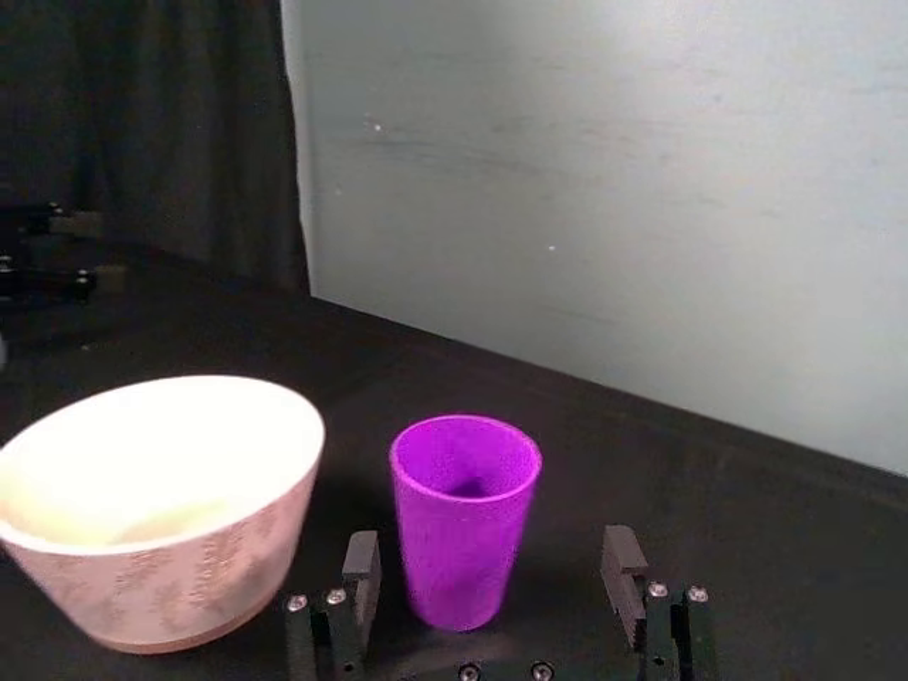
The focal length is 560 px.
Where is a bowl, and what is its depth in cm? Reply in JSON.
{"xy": [158, 497], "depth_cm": 29.3}
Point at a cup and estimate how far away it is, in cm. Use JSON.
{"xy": [464, 518], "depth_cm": 22.0}
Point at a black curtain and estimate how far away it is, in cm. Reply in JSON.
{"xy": [144, 128], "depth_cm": 83.8}
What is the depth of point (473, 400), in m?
0.454
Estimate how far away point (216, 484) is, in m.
0.305
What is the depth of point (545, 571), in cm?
29.2
